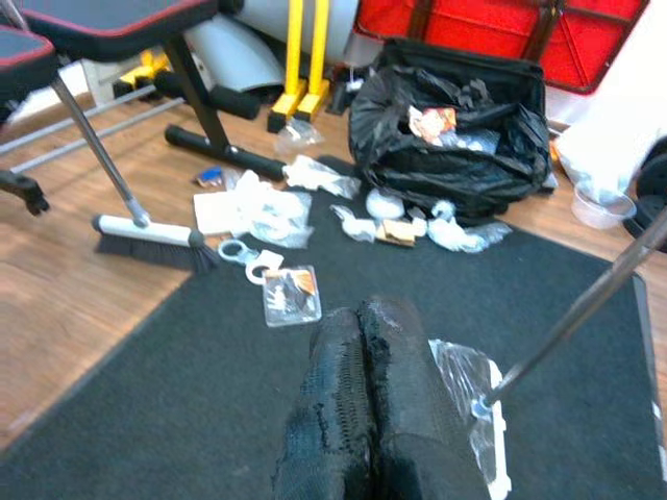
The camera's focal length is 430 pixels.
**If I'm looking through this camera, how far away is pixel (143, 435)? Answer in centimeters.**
~66.4 centimeters

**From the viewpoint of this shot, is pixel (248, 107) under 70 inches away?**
Yes

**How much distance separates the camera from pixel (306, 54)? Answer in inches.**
~56.2 inches

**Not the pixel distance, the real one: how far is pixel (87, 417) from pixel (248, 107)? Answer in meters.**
~0.707 meters

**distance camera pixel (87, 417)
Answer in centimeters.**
~67.3 centimeters

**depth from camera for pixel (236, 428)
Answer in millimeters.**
~689 millimeters

